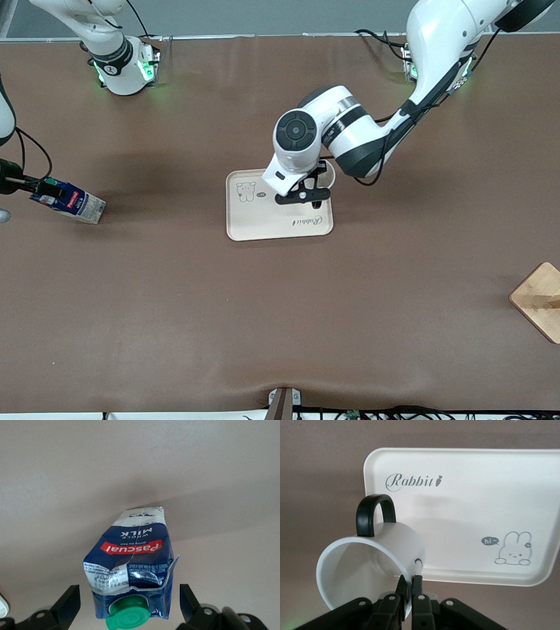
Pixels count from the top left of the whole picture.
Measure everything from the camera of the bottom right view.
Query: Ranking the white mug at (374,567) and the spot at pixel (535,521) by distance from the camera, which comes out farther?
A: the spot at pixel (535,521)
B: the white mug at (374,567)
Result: A
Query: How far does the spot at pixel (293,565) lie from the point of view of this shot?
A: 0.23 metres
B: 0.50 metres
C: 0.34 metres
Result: C
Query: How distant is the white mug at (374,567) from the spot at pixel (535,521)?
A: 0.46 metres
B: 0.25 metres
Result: B
